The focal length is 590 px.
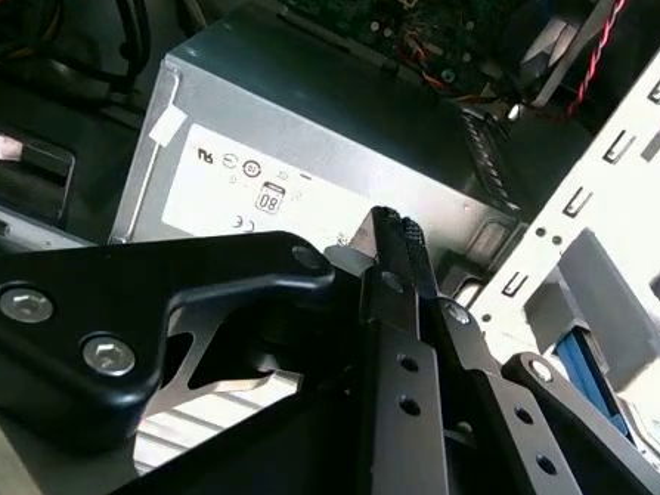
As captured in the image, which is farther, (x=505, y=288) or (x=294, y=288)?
(x=505, y=288)

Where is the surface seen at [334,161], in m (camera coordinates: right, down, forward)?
(0.002, -0.030, 0.212)

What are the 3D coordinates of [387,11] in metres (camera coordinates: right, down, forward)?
(0.031, -0.125, 0.315)

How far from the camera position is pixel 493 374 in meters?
0.105

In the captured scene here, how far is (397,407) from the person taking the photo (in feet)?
0.266

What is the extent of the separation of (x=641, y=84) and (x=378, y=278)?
0.378 ft

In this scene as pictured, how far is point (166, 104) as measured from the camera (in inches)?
8.10

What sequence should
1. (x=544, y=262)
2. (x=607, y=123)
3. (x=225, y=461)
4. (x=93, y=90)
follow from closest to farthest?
(x=225, y=461)
(x=607, y=123)
(x=544, y=262)
(x=93, y=90)

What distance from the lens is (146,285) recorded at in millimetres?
89

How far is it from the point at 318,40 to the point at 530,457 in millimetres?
286

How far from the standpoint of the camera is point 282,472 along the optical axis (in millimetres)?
72

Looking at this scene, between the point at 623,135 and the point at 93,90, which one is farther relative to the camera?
the point at 93,90

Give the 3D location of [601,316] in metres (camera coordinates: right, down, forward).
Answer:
(0.151, 0.039, 0.319)

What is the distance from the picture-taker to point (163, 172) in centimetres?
21.8

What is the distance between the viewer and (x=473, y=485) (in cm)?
8.2

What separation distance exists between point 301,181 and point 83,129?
0.612 feet

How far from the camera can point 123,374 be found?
0.237 ft

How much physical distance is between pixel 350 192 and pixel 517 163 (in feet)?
0.317

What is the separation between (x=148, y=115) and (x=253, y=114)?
0.037m

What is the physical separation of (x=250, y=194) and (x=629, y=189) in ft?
0.876

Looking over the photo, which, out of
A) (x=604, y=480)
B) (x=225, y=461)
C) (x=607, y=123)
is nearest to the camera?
(x=225, y=461)

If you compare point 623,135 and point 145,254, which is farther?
point 623,135

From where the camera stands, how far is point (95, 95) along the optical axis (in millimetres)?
357
